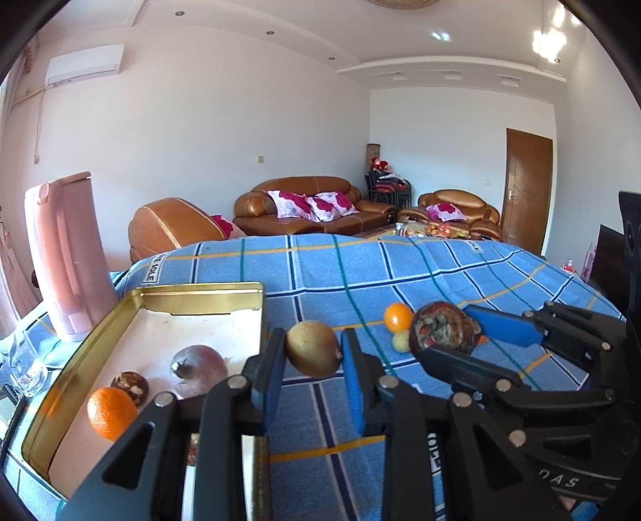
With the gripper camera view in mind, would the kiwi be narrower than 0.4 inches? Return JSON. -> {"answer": false}
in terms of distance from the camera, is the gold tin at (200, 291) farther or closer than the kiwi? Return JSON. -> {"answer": "farther"}
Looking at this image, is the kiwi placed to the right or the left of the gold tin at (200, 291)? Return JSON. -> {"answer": "right"}
